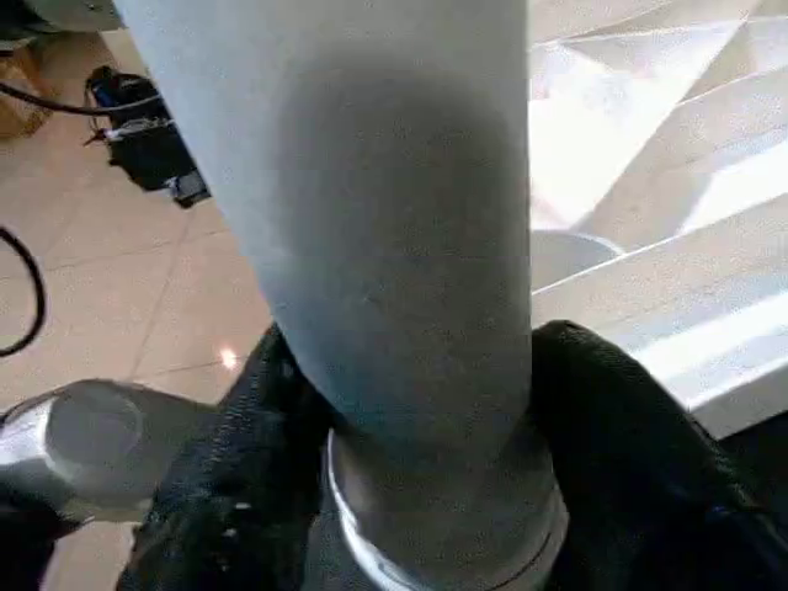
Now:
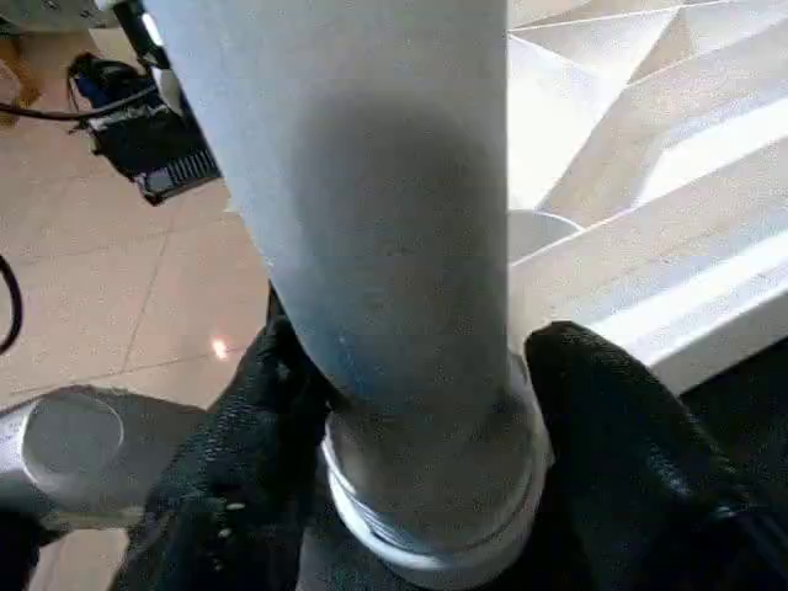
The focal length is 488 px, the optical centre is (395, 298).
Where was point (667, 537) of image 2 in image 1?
on the gripper
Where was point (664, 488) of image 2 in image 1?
on the gripper
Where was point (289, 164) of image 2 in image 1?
moved
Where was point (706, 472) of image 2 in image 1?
on the gripper
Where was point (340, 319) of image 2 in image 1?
moved
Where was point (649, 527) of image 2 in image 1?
on the gripper
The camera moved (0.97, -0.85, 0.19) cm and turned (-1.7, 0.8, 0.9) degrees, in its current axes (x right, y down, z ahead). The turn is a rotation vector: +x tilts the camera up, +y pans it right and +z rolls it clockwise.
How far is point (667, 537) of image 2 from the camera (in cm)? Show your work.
Same point in image 1: it moves with the camera, so can't triangulate
Depth ≈ 6.2 cm
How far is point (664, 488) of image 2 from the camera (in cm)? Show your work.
Same point in image 1: it moves with the camera, so can't triangulate
Depth ≈ 6.3 cm
